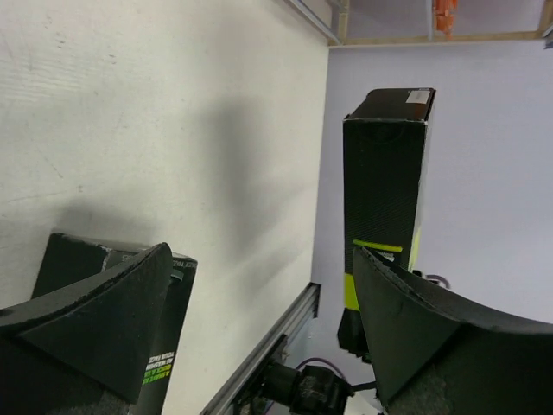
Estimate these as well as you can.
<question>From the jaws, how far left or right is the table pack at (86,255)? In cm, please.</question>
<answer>10.9 cm left.</answer>
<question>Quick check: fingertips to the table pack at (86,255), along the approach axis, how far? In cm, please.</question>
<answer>2.5 cm.</answer>
